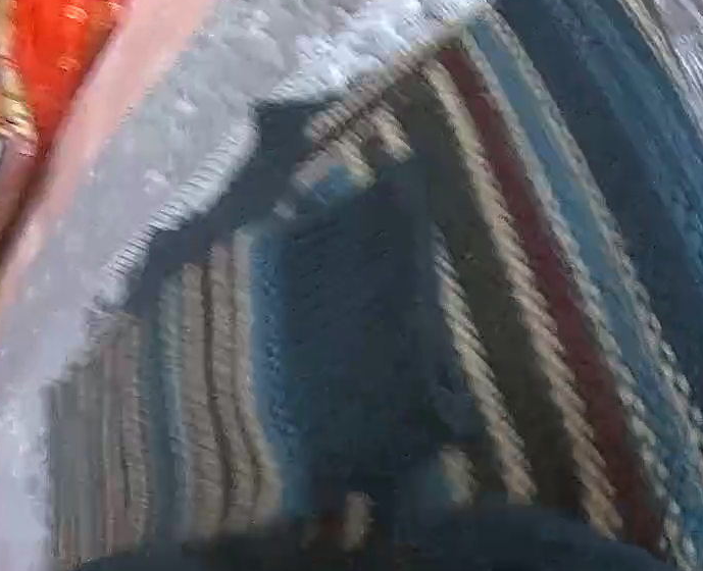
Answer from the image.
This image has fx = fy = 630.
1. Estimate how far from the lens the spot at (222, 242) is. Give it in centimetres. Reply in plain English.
Seen from the camera, the spot at (222, 242) lies at a depth of 30.9 cm.
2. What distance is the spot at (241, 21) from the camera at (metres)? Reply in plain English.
Seen from the camera, the spot at (241, 21) lies at a depth of 0.388 m.
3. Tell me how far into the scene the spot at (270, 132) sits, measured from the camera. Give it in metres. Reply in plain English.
The spot at (270, 132) is at a depth of 0.298 m.
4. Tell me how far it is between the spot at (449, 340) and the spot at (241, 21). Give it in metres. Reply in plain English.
The real-world distance between the spot at (449, 340) and the spot at (241, 21) is approximately 0.306 m.
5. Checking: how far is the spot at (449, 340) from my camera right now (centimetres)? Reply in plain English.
The spot at (449, 340) appears at a camera distance of 17.2 cm.
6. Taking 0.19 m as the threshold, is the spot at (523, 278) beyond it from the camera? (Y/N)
N.
